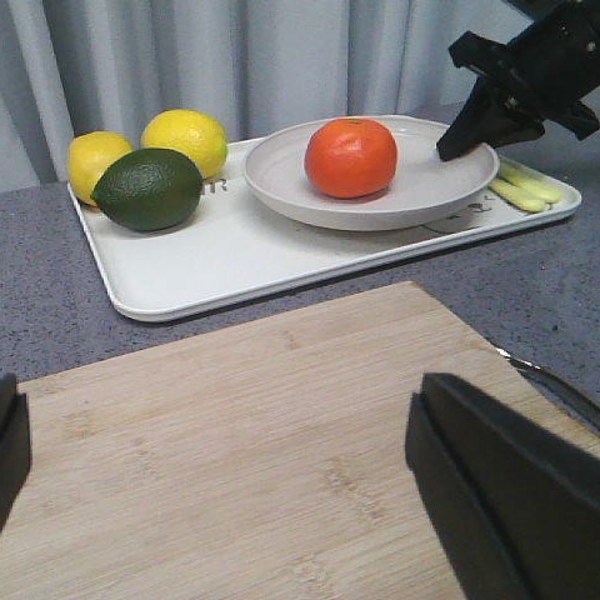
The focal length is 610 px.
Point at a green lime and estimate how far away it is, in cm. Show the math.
Location: (148, 193)
Edges: (117, 222), (184, 155)
Span in the image = √((184 − 117)² + (222 − 155)²) = 95 px
Physical span ≈ 7.4 cm
Depth = focal length × physical span ÷ span in the image = 610 × 7.4 ÷ 95 = 47.5 cm
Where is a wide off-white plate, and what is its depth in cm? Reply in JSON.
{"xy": [429, 188], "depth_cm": 51.6}
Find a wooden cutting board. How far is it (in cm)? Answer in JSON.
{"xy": [225, 463], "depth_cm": 27.5}
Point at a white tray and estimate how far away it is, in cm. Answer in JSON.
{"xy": [236, 253], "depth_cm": 46.2}
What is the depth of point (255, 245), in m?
0.469
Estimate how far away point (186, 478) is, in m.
0.269
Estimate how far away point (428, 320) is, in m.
0.355
